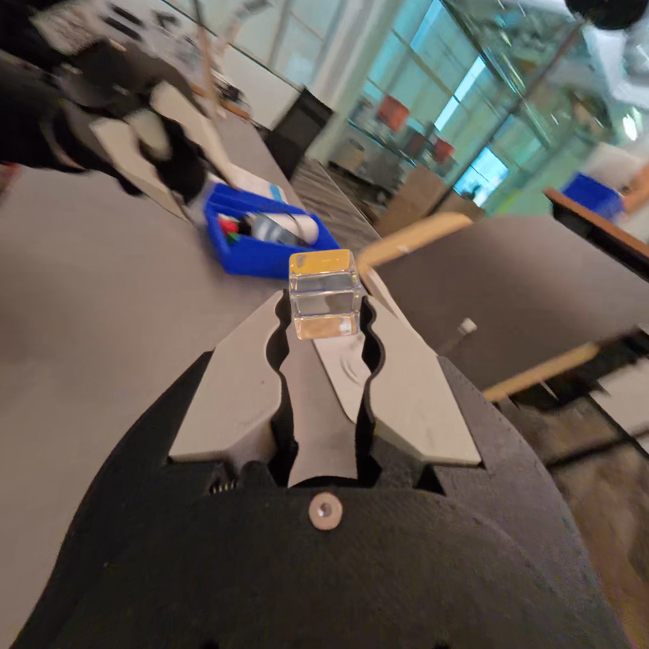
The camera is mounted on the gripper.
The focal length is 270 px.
the blue bin near (260,245) distance from lens:
53.4cm
the dark panel near (509,281) distance from lens:
43.8cm
the surface at (538,210) distance from lens:
388.3cm
